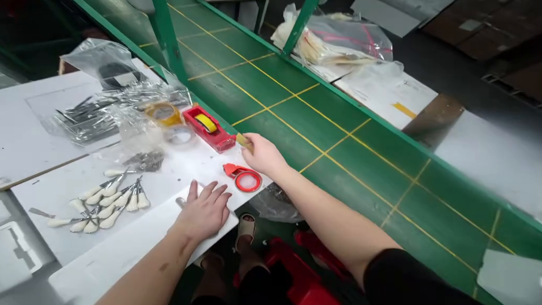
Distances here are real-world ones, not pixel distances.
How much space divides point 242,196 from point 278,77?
86.7 centimetres

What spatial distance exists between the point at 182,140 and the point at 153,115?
14.4 centimetres

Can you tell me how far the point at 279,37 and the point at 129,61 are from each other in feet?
2.553

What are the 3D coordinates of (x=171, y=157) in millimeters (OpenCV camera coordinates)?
(-338, 23, 519)

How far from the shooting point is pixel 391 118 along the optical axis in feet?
3.240

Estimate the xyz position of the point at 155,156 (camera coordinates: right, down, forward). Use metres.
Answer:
(-0.375, 0.020, 0.486)

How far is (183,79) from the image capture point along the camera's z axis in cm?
51.4

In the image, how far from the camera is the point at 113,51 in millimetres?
391

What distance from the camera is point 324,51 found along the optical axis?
77.3 cm

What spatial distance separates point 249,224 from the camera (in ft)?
3.946

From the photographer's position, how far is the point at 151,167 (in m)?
0.489

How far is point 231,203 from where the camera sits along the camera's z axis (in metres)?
0.530

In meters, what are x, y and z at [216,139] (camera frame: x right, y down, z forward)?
(-0.182, -0.056, 0.514)

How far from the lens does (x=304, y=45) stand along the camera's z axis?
778 millimetres

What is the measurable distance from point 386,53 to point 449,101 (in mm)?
1533

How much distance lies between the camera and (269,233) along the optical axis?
1259mm
